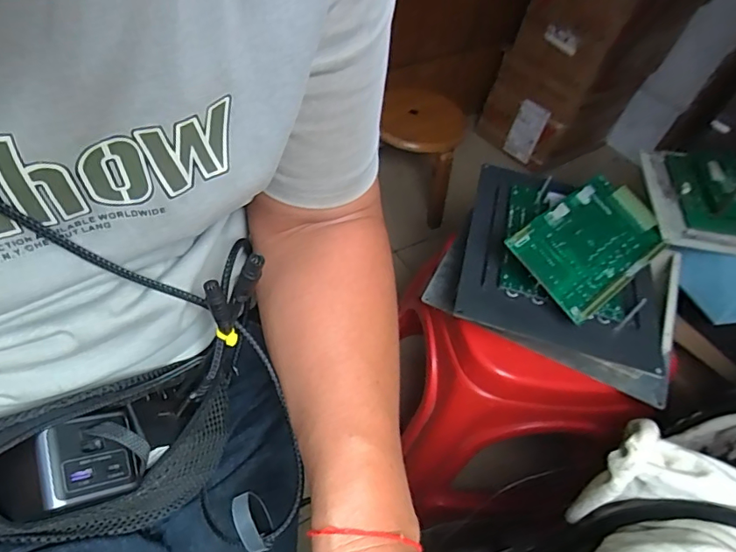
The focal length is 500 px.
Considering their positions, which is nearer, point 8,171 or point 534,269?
point 8,171

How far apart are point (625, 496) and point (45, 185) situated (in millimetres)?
428

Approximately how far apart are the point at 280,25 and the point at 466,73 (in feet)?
4.77

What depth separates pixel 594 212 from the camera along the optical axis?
64.5cm

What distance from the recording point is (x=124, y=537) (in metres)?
0.31

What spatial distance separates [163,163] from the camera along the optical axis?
21.1 centimetres

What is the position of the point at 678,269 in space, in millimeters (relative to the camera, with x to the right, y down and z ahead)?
(383, -4, 706)

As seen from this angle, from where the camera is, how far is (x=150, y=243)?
24.3 cm

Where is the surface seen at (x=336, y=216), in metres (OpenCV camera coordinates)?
(-0.022, -0.037, 0.319)

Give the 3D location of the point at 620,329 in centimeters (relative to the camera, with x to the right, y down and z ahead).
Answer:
(27.9, 6.3, 61.9)

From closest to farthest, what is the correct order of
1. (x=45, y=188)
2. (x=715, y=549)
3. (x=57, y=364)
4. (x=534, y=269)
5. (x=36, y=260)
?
(x=45, y=188), (x=36, y=260), (x=57, y=364), (x=715, y=549), (x=534, y=269)

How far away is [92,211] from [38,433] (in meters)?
0.12

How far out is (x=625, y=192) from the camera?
65.8 centimetres

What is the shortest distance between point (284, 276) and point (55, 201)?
0.458 feet

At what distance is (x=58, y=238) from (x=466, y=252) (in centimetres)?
51.5

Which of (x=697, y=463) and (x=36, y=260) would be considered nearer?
(x=36, y=260)

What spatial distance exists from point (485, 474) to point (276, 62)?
835mm

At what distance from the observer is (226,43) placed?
198 mm

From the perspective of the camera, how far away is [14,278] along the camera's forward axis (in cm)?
21.8

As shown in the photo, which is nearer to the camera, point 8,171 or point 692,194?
point 8,171

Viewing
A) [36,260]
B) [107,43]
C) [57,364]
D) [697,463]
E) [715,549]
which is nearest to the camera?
[107,43]

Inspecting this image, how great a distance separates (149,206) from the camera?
0.23 m

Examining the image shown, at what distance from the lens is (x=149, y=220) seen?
0.762 feet
